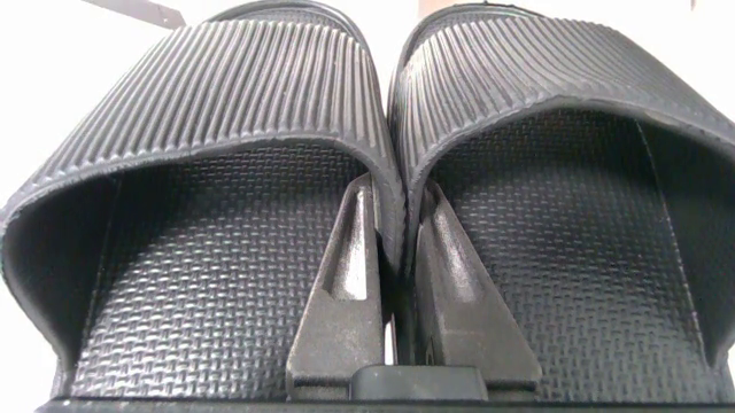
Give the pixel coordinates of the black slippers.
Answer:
[230, 230]

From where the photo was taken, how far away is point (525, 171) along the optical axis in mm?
139

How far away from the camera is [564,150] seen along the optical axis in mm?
149

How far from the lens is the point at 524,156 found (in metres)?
0.14
